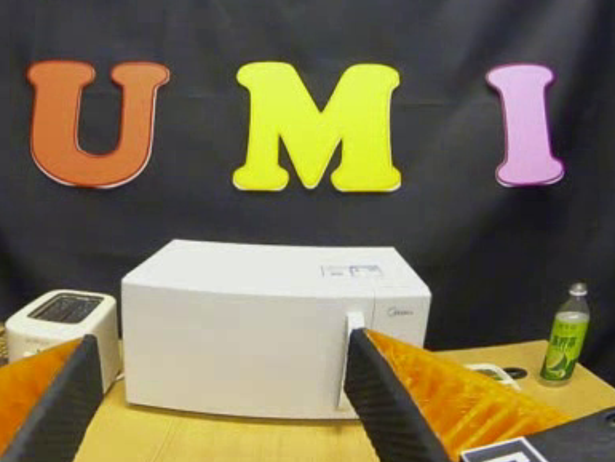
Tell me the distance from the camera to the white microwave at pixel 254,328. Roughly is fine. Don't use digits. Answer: Six hundred forty-six millimetres.
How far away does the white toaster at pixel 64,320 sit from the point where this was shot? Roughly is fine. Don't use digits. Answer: Six hundred fifty-four millimetres.
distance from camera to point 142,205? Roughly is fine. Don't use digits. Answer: Nine hundred ninety-nine millimetres.
